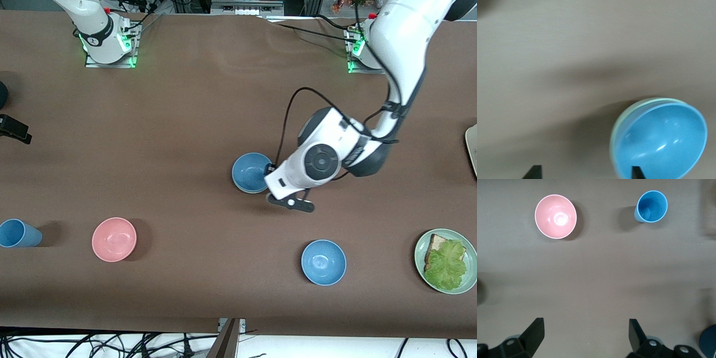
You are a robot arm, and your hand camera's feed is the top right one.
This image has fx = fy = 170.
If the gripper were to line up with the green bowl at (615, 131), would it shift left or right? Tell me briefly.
My answer: right.
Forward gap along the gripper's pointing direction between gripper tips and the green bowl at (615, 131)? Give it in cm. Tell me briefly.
About 7.8 cm.
